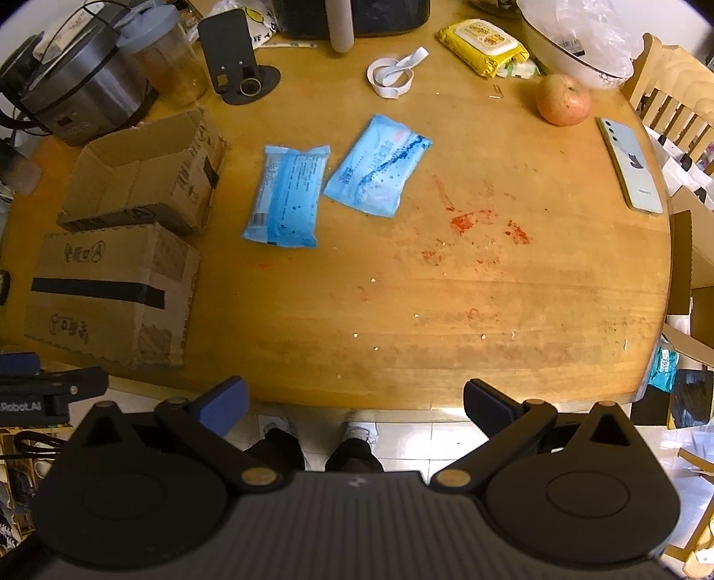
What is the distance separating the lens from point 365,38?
396 millimetres

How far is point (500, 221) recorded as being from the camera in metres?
0.313

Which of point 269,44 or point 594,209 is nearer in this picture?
point 594,209

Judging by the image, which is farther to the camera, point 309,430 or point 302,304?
point 309,430

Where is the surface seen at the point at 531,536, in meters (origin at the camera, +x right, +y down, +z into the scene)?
(0.028, 0.037, 0.036)

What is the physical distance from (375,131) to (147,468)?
36.3 cm

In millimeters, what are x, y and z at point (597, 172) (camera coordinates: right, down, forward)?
(312, -164, 317)

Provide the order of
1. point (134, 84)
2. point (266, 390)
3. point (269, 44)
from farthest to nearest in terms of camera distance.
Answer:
point (269, 44), point (134, 84), point (266, 390)

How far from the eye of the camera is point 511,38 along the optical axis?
31.3cm

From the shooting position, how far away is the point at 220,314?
31.8cm

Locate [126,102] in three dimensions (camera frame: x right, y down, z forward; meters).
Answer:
(-0.338, -0.293, 0.336)

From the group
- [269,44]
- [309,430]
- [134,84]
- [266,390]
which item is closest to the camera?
[266,390]

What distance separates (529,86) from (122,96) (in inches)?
23.34

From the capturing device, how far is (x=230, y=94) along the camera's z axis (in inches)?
15.13

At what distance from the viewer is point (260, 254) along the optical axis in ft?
1.074

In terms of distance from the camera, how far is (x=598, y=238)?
0.985ft

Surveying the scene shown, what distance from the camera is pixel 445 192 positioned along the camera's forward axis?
32.5 centimetres

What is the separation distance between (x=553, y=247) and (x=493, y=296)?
0.308 feet

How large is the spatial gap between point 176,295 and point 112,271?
70 mm

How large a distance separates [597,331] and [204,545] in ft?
1.214

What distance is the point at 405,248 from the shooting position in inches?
12.42

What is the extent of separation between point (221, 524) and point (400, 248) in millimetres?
295

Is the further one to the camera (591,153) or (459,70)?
(459,70)
